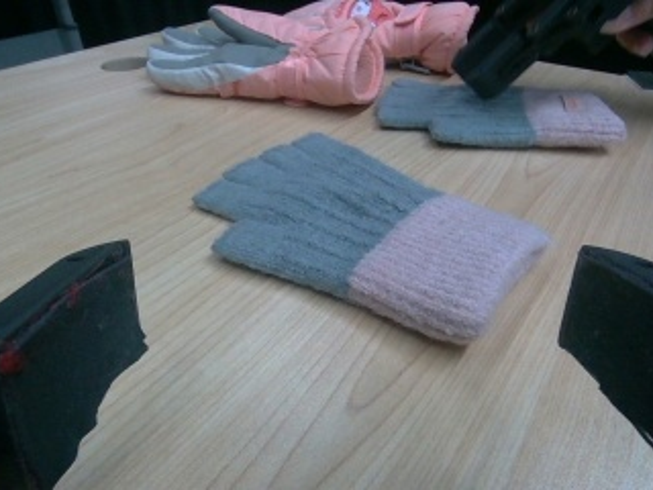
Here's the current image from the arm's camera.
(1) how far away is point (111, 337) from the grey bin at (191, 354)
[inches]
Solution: can't see any grey bin
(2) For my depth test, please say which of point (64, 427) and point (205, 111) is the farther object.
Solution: point (205, 111)
